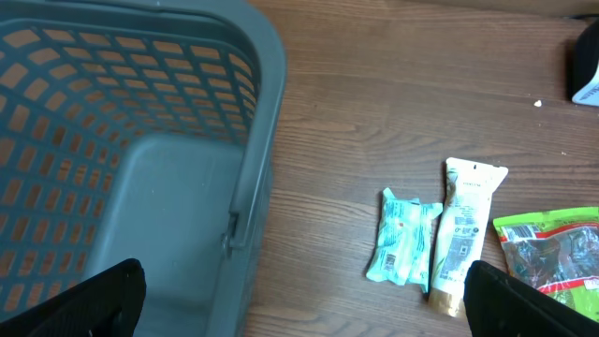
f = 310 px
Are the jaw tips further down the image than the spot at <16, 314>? No.
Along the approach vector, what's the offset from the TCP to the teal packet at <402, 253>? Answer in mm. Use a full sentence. The approach-axis offset between the TCP and the teal packet at <402, 253> is 241 millimetres.
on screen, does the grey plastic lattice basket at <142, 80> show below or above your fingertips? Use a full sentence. In the picture, the grey plastic lattice basket at <142, 80> is above the fingertips.
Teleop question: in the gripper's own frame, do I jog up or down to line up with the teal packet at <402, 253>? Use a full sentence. In gripper coordinates, pointing straight at the teal packet at <402, 253> requires the gripper to move down.
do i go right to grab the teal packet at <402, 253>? Yes
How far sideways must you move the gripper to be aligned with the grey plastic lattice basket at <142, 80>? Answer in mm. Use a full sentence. I need to move sideways to line up with the grey plastic lattice basket at <142, 80>, and the move is 168 millimetres left.
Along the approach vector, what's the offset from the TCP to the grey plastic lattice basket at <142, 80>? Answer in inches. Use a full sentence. The forward offset of the grey plastic lattice basket at <142, 80> from the gripper's fingertips along the tool axis is 10.2 inches.
